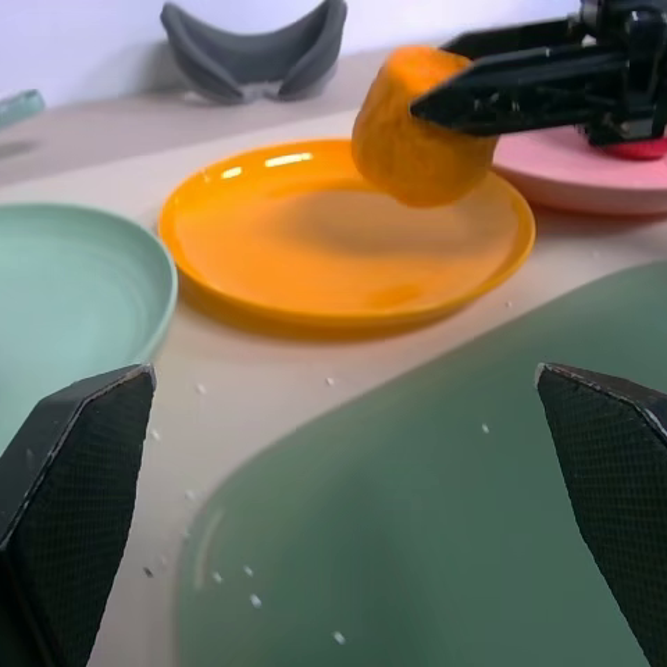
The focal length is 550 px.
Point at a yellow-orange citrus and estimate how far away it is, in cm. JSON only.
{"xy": [417, 125], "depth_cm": 22.8}
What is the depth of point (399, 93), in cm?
22.8
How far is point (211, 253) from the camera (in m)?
0.29
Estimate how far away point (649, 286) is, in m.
0.25
